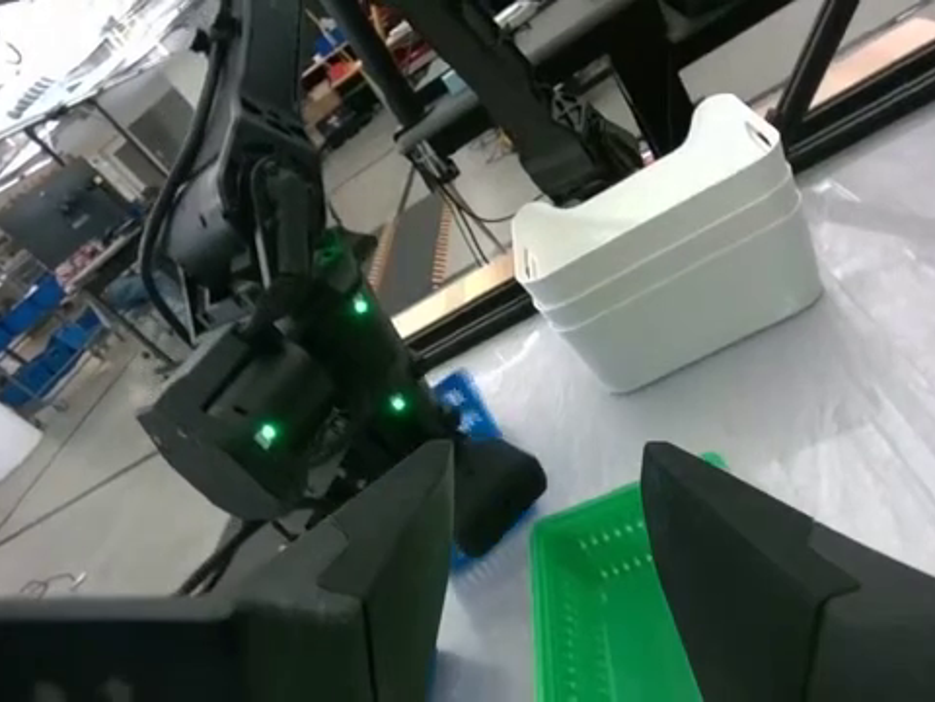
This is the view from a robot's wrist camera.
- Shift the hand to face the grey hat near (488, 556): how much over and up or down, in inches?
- Not in the image
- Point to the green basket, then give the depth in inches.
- (614, 584), 14.8 inches
